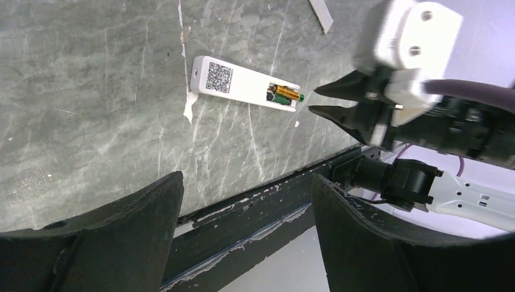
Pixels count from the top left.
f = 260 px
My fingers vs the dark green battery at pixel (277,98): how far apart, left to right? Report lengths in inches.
right: 1.2
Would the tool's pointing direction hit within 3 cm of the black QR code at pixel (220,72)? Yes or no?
No.
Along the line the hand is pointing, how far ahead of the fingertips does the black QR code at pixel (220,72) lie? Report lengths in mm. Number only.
139
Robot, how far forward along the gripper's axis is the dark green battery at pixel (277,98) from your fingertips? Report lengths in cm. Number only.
17.0
